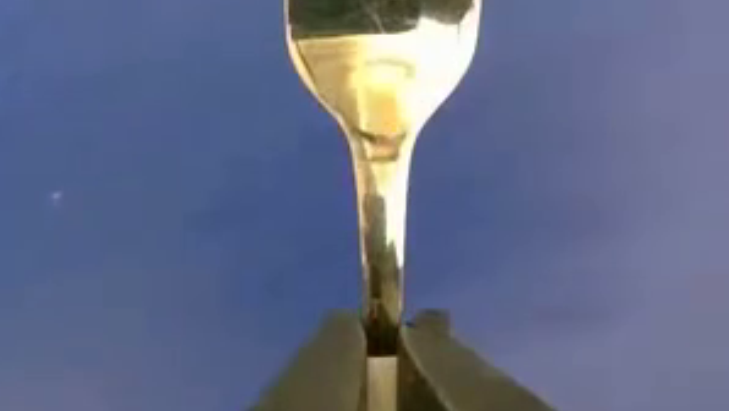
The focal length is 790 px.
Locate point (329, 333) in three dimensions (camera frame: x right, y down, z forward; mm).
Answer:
(-5, 16, 96)

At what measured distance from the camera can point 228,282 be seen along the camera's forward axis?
0.750 ft

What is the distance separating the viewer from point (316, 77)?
10.3cm

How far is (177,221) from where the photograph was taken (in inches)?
9.00

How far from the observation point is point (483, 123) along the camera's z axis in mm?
222

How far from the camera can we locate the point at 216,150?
0.228 meters

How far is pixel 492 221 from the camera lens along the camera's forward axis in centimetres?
22.3

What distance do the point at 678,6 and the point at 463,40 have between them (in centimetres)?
13.9

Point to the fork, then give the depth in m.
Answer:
(385, 33), 0.103 m

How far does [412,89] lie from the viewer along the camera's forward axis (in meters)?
0.104

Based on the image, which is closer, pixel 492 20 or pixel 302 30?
pixel 302 30

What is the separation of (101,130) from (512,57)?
12.0 centimetres

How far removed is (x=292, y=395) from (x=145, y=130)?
166 millimetres

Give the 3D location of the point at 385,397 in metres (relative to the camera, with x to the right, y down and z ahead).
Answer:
(0.002, 0.023, 0.093)

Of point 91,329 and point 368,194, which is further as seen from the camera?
point 91,329

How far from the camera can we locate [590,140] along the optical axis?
0.724 feet
